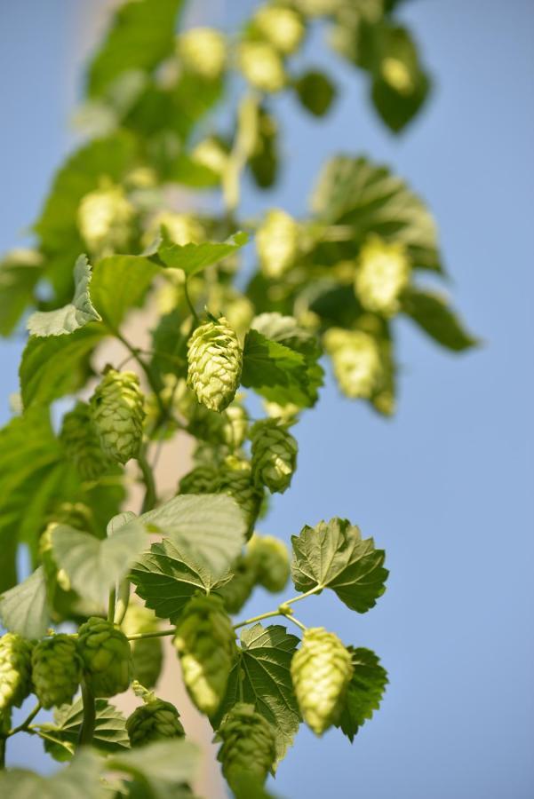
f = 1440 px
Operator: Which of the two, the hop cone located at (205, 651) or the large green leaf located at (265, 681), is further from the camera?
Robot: large green leaf
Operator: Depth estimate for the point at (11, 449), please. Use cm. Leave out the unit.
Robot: 68.7
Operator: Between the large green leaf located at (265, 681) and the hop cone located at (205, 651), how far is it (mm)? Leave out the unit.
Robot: 84
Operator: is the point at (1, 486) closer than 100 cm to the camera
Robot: Yep
